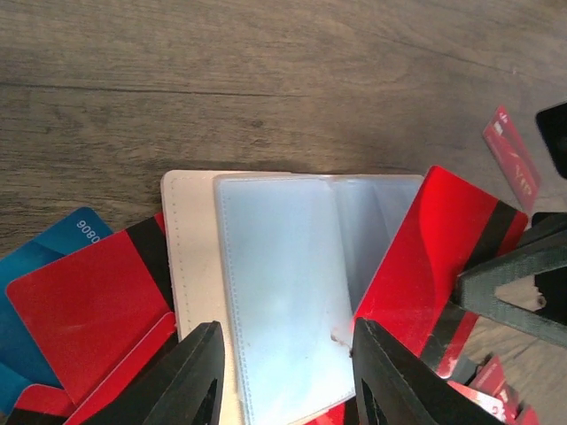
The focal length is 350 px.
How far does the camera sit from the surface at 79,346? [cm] 10.7cm or so.
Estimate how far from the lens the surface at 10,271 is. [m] About 0.102m from the camera.
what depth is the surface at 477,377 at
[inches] Roughly 8.5in from the viewpoint.
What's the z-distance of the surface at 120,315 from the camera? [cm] Roughly 11.4cm.
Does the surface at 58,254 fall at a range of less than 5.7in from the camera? Yes.
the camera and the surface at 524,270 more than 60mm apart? Yes.
